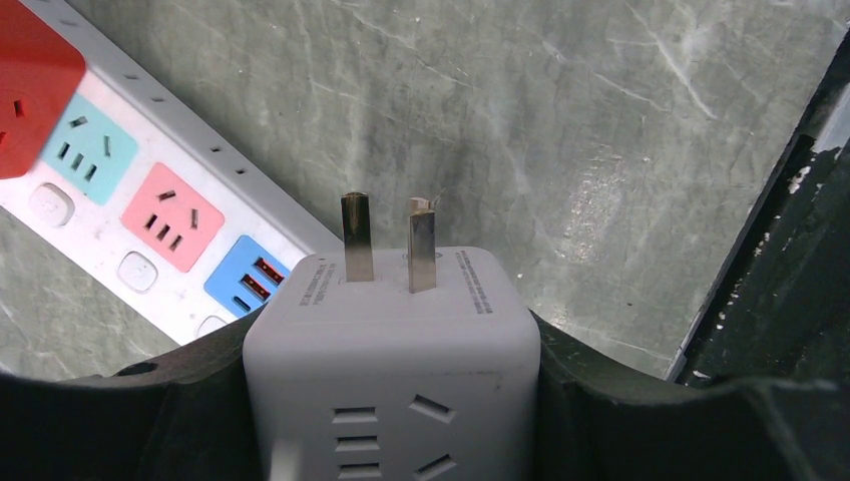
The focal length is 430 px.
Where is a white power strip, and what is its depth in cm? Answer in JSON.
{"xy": [142, 195], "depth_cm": 17.0}
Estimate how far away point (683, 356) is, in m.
0.199
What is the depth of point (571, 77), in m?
0.167
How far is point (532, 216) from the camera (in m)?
0.186
